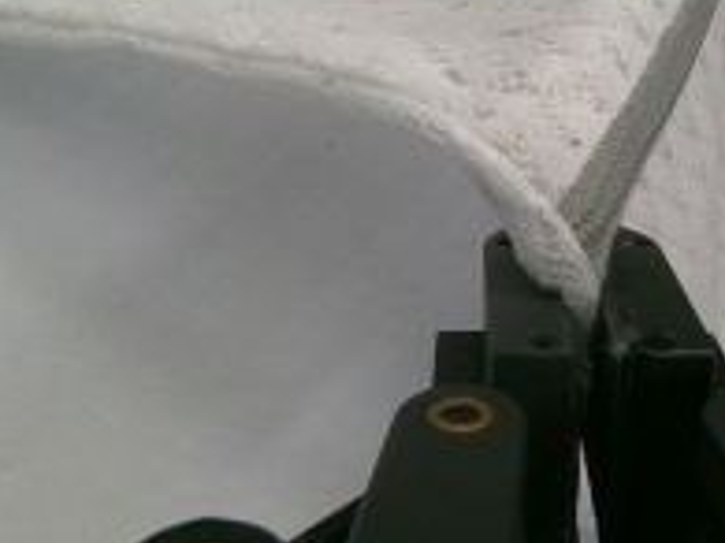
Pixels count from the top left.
Taking depth into account, point (648, 299) and point (559, 407) are 0.016 m apart.
The distance from the camera to point (410, 169) is 0.145 m.
The distance from the camera to point (559, 407) is 0.077 m.
Relative to the camera, point (72, 377) sits at a depth of 0.123 m.
